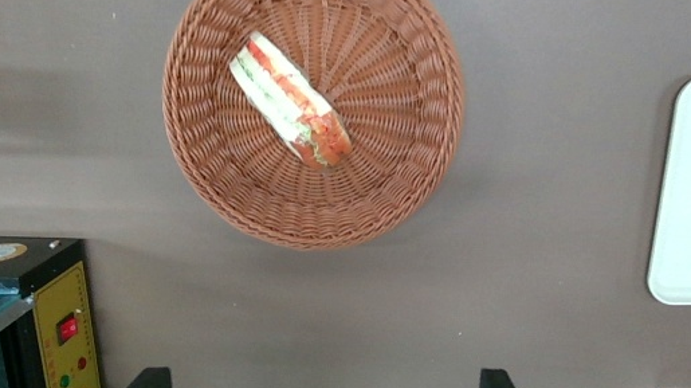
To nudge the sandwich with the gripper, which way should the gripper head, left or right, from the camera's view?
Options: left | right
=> left
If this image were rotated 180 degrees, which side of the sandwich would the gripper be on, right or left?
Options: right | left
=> left
